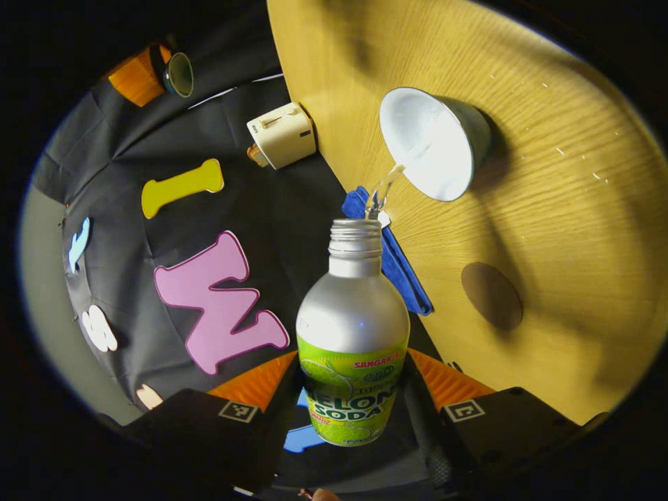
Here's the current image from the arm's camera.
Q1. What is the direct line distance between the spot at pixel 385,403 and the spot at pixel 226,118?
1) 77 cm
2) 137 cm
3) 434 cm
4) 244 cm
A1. 1

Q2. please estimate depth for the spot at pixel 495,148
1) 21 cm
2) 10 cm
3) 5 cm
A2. 2

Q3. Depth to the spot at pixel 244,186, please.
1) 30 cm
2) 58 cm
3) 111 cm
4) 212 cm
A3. 2

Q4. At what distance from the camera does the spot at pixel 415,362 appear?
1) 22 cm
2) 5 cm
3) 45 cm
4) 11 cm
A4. 4

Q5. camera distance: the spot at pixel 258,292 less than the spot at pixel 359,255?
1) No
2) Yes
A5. 1

